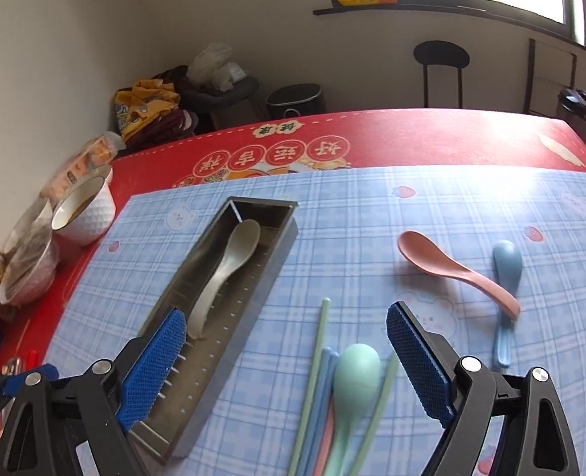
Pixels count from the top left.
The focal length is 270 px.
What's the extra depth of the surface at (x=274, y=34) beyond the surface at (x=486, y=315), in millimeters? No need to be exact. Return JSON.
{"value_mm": 744}
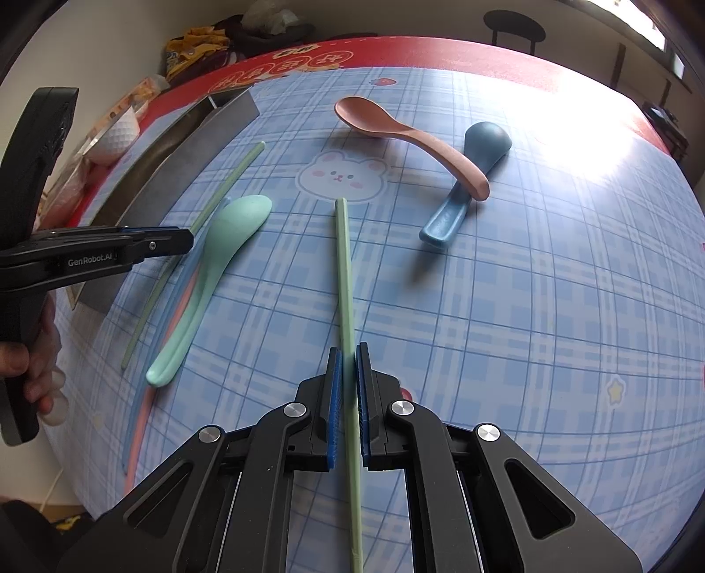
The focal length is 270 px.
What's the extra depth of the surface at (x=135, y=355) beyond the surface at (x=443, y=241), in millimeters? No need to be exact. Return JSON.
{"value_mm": 30}
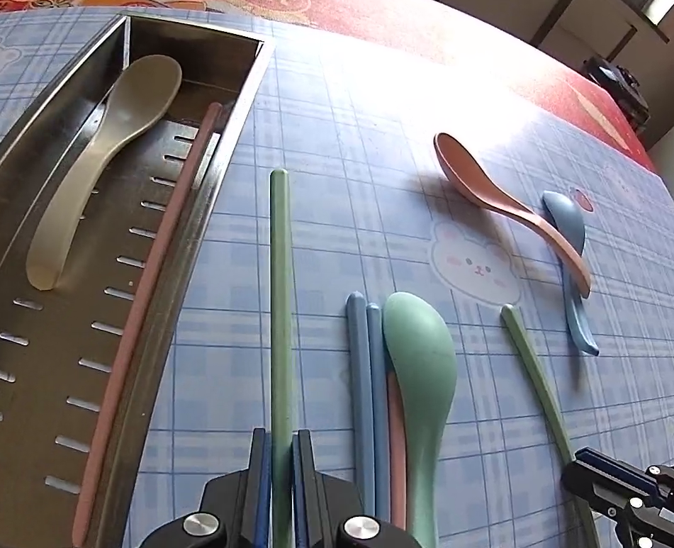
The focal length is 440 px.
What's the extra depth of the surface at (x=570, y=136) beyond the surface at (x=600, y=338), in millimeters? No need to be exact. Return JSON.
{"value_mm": 155}
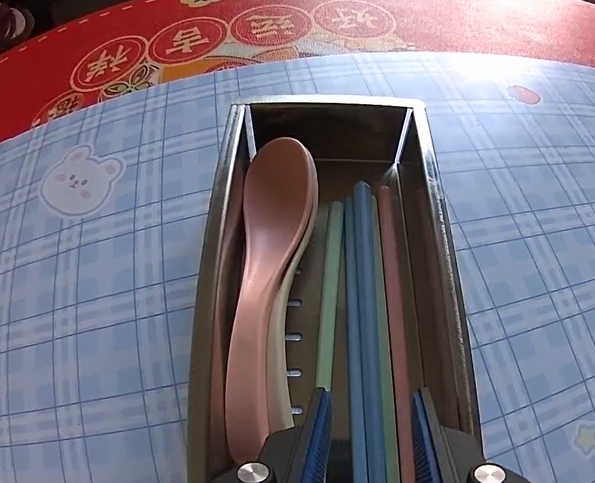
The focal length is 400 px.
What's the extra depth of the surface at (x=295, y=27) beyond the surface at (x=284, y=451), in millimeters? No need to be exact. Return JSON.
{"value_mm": 227}
